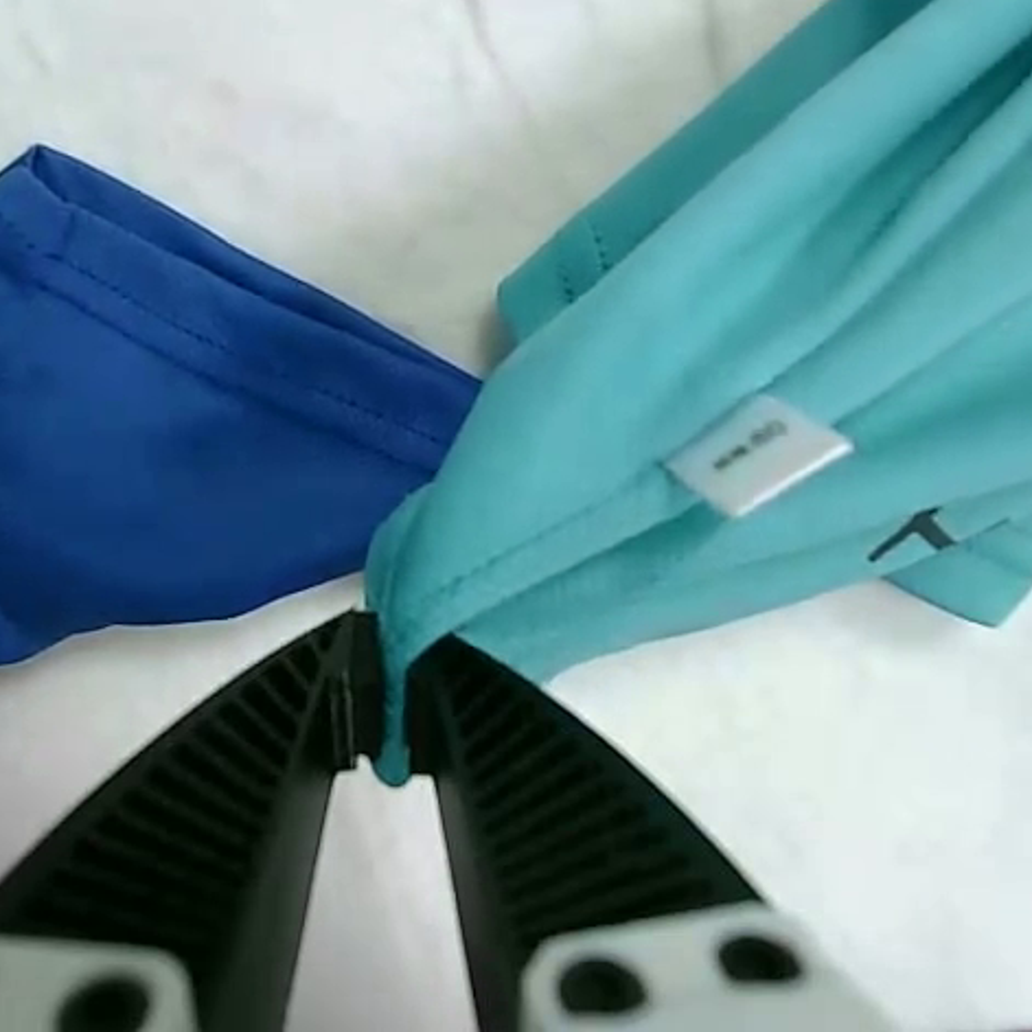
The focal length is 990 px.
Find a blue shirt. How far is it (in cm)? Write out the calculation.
Position in the image: (23, 417)
Opposite edges: (44, 147), (144, 623)
Size in pixels = √((144 − 44)² + (623 − 147)²) = 486 px
True size ≈ 8.9 cm
Depth = focal length × true size / size in pixels = 990 × 8.9 / 486 = 18.1 cm
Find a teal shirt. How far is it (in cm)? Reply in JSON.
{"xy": [792, 356], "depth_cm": 13.0}
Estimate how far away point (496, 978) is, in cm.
8.2
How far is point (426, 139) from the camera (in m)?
0.175
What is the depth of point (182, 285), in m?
0.181
